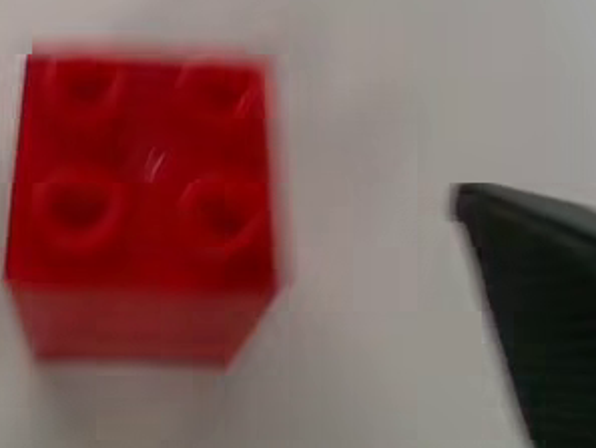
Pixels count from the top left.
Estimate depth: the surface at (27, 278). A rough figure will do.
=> 4 in
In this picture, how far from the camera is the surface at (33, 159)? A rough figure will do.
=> 4 in
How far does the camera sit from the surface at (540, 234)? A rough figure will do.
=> 3 in
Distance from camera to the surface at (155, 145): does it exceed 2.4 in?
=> yes
